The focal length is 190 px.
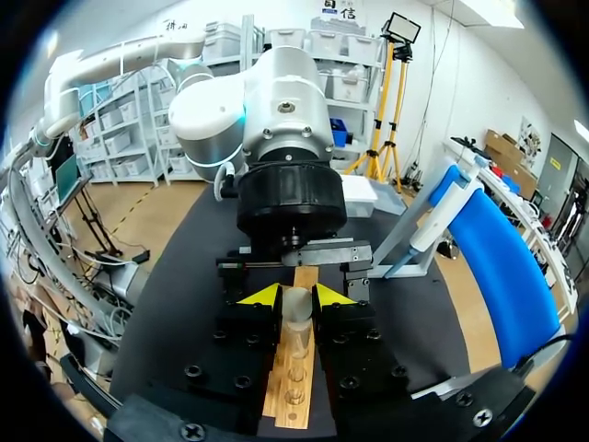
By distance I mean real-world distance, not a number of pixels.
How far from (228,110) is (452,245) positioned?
6.684ft

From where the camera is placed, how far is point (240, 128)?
0.22 meters

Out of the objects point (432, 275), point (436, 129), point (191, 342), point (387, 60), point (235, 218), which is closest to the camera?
point (191, 342)

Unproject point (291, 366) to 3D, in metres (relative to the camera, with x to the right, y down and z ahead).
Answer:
(-0.009, 0.175, 0.175)

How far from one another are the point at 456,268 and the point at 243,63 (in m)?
2.60

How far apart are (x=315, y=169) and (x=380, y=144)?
2.35 metres

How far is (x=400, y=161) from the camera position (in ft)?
7.36

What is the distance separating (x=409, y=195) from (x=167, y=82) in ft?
11.13

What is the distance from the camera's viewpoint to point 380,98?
1.29m

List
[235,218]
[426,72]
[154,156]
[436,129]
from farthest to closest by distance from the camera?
[154,156], [436,129], [426,72], [235,218]

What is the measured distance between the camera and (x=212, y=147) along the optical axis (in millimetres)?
223

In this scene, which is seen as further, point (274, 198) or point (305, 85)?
point (305, 85)

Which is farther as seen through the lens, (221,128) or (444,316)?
(444,316)

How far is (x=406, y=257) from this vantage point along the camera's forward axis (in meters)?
0.24

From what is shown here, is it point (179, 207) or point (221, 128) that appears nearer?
point (221, 128)

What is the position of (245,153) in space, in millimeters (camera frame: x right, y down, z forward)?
(-52, -60, 179)

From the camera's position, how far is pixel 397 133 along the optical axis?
201.8 centimetres

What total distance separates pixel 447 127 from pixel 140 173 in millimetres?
4348

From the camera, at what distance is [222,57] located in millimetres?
1218

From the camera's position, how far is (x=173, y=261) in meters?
0.38

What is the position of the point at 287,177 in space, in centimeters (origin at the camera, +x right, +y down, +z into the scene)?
(-0.5, -1.9, 9.4)

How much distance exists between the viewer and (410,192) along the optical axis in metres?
2.21

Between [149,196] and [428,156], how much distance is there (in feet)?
12.08
